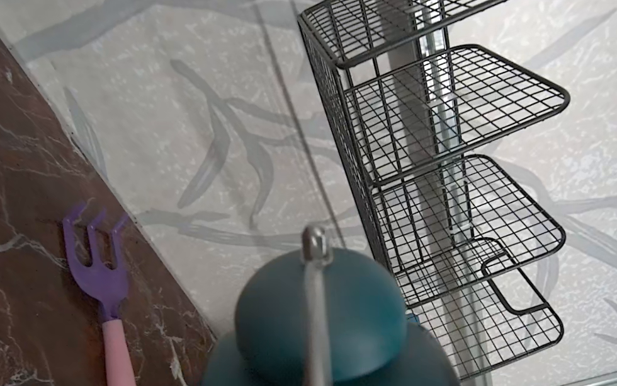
Could you estimate how far the spot at pixel (x=254, y=210) is from the camera in cm? Roughly is fine. Format: JSON
Answer:
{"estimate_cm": 58}
How far away from the viewer does the spot at pixel (x=97, y=217) sit in cm? Roughly is fine. Format: JSON
Answer:
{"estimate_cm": 47}
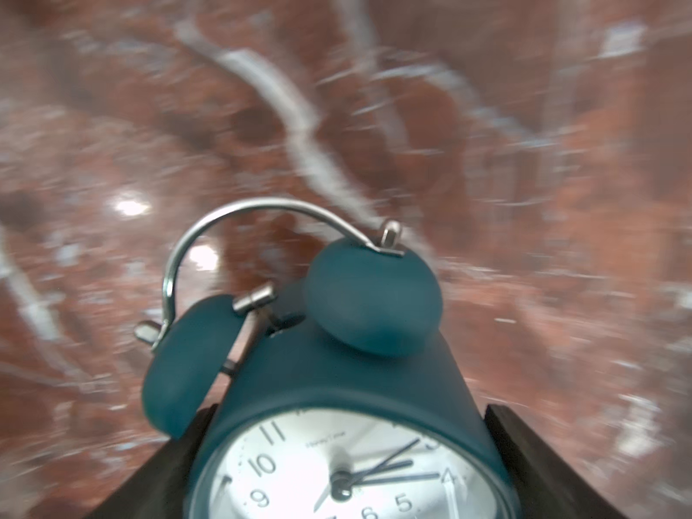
Could you estimate how far the spot at pixel (x=87, y=373) is from the camera in cm? Roughly is fine. Format: JSON
Answer:
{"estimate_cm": 13}
How far away from the viewer does the spot at pixel (x=529, y=462) sit in cm? Roughly is fine. Format: JSON
Answer:
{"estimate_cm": 7}
